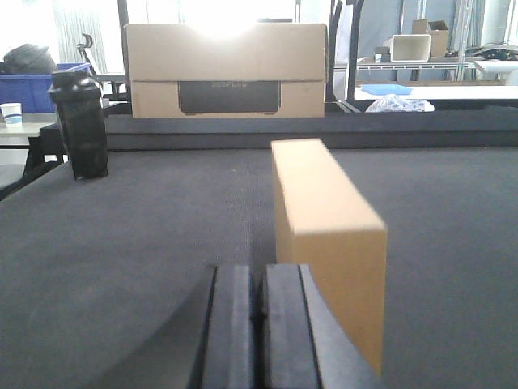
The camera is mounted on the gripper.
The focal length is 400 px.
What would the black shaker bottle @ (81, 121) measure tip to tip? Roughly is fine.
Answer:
roughly 20 cm
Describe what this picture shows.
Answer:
A gripper faces a dark tabletop with a plain tan box and a black bottle-like container on it, and there is a large cardboard box and some shelving in the background.
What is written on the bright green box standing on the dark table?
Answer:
The box standing on the dark table is plain tan, not bright green, and no writing is visible on it.
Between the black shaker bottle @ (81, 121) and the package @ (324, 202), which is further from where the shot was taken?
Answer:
the black shaker bottle
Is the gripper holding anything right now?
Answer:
No, the dark gripper fingers at the bottom of the view don't appear to be holding anything.
